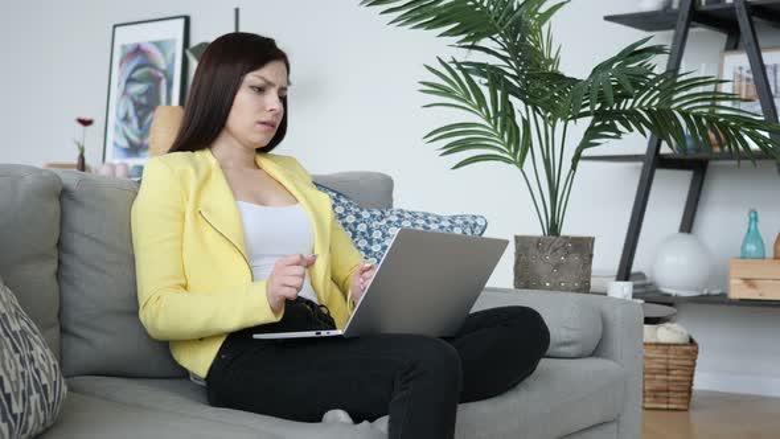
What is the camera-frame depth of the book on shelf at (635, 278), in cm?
383.4
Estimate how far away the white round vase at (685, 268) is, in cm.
375.4
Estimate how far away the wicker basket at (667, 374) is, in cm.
355.7
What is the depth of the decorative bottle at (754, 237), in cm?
368.8
